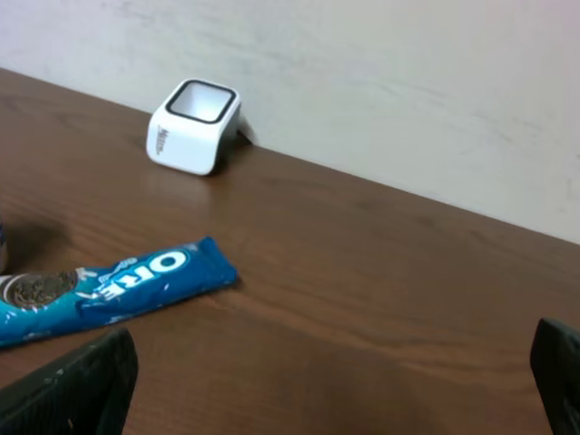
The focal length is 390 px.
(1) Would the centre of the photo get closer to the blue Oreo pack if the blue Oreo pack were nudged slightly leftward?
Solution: No
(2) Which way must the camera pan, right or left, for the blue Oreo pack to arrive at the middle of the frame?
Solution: Left
